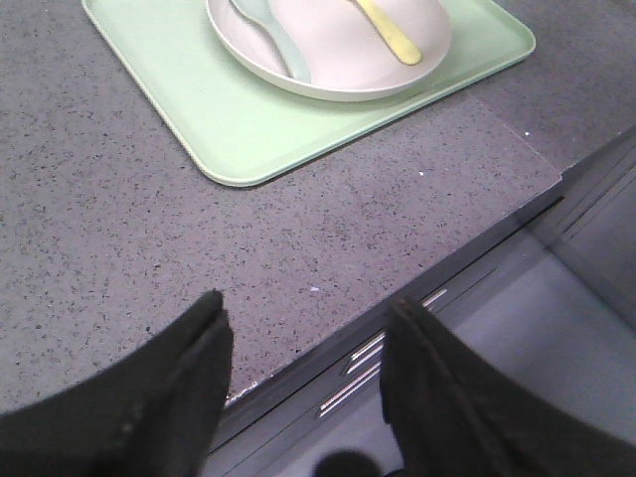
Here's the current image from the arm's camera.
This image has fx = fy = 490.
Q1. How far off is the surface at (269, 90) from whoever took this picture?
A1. 41.0 centimeters

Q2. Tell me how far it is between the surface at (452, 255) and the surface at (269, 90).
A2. 20.1 centimeters

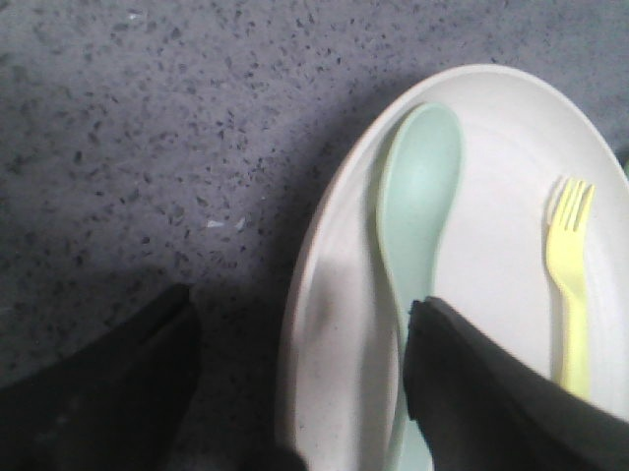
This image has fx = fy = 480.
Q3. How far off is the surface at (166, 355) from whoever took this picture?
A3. 9.7 centimeters

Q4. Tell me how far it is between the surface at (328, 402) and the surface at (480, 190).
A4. 10.9 centimeters

